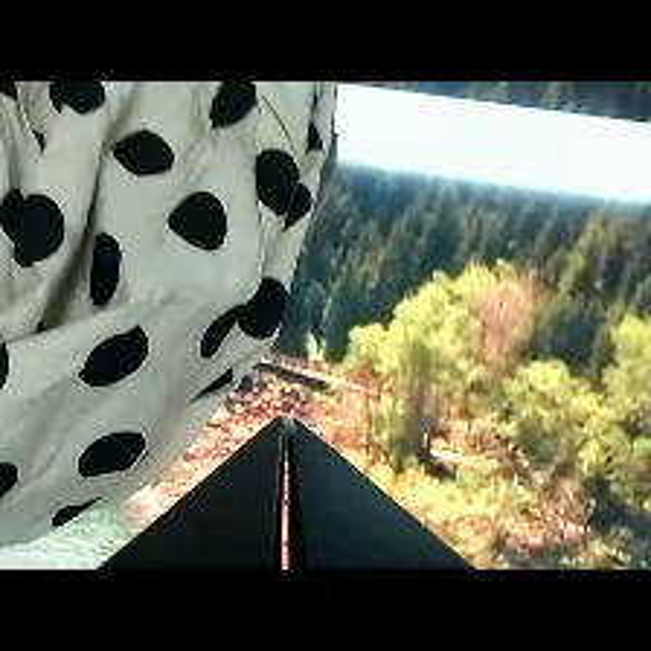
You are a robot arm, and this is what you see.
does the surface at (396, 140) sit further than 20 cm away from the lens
yes

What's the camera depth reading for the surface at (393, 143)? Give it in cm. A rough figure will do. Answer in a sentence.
The surface at (393, 143) is at a depth of 27 cm.

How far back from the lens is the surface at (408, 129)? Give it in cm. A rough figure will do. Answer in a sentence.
The estimated depth of the surface at (408, 129) from the camera is 27 cm.

